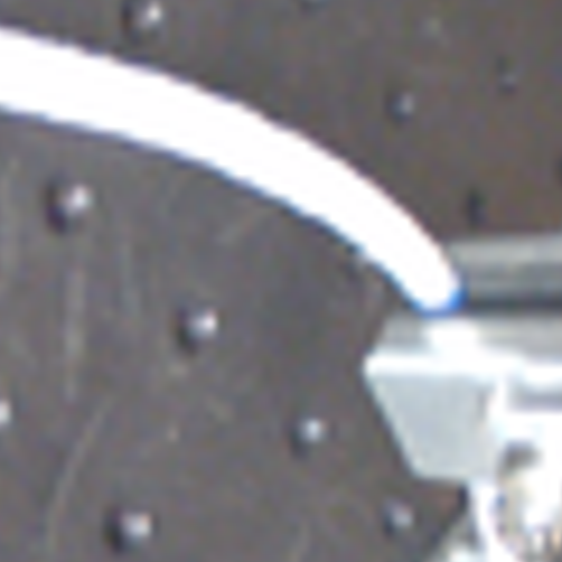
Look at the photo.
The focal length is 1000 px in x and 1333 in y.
Q1. What distance is pixel column 135, row 4 from the camera at? Tell me briefly.
A1. Estimated at 0.141 m.

Q2. Depth estimate for pixel column 323, row 557, please. Tell me briefly.
A2. It's roughly 0.159 m from the lens.

Q3. If I'm looking through this camera, how far away is pixel column 379, row 547? Tell me briefly.
A3. Roughly 0.168 m.

Q4. Based on this photo, what's the distance between pixel column 379, row 547 and pixel column 98, row 42? Tell me briefly.
A4. It comes to 0.079 m.

Q5. what is distance of pixel column 332, row 117 to the camera
Tell me briefly.
A5. 0.165 m.

